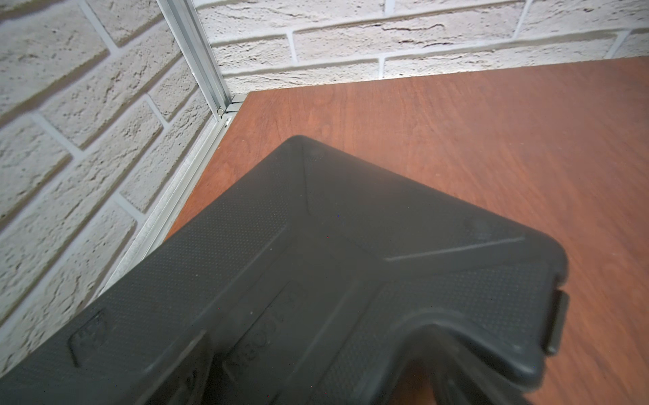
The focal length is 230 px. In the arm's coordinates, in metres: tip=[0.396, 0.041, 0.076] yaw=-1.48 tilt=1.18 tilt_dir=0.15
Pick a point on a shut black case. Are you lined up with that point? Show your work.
Shut black case: pixel (350, 228)
Spot straight below the gripper: (320, 338)
Error right in the image ≈ 0.018 m
Error up in the image ≈ 0.052 m
Image right, in the arm's axes = (cos(yaw), sin(yaw)) = (cos(-1.48), sin(-1.48)) = (0.091, -0.996)
Image up, in the arm's axes = (-sin(yaw), cos(yaw)) = (0.996, 0.091)
Move = error right × image right + error up × image up = 0.018 × (0.091, -0.996) + 0.052 × (0.996, 0.091) = (0.053, -0.013) m
Target = tip + move = (0.396, 0.041) + (0.053, -0.013) = (0.449, 0.028) m
Length of the move = √(0.053² + (-0.013)²) = 0.055 m
Lined up (within 0.02 m)? 0.055 ≥ 0.02, so no
